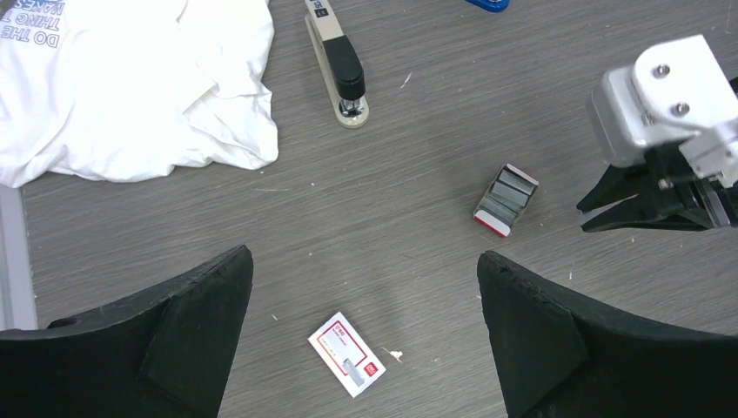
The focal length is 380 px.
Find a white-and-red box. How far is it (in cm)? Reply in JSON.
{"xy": [337, 341], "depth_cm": 34.5}
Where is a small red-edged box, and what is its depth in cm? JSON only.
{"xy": [513, 186], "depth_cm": 38.8}
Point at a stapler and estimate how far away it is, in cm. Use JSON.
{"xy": [339, 63], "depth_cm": 35.4}
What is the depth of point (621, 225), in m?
0.275
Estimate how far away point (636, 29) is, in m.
0.444
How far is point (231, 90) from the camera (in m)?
0.382
